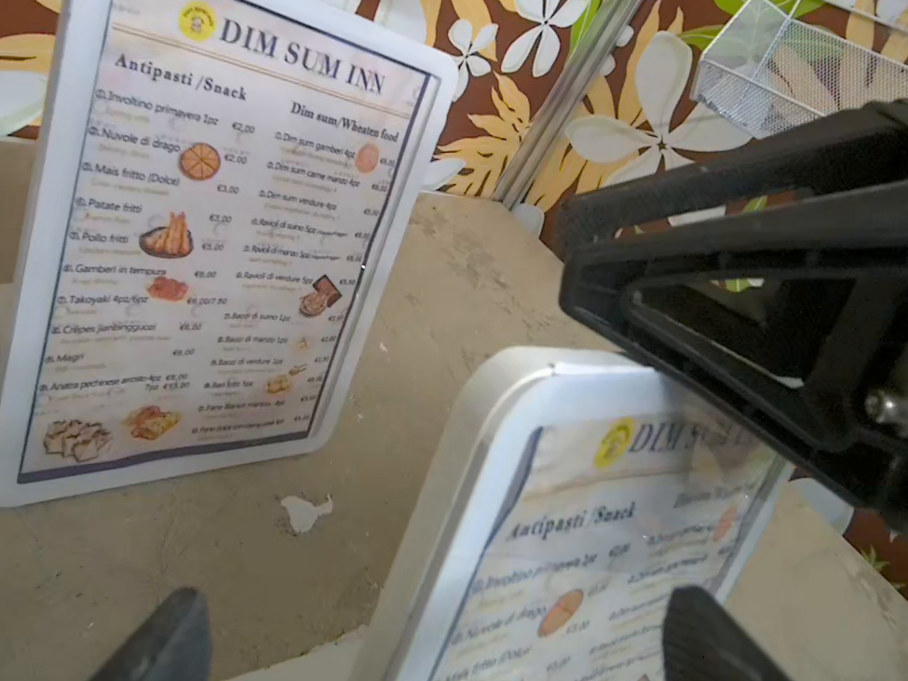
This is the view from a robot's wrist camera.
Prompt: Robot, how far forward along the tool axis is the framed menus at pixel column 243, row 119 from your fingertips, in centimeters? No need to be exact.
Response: 19

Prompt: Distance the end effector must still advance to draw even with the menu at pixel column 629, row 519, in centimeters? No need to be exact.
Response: 5

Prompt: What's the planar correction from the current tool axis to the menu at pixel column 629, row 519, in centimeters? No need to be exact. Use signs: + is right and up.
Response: [5, -4]

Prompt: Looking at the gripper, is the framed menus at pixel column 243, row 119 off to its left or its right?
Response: left

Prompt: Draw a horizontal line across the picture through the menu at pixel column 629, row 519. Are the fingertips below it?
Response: yes

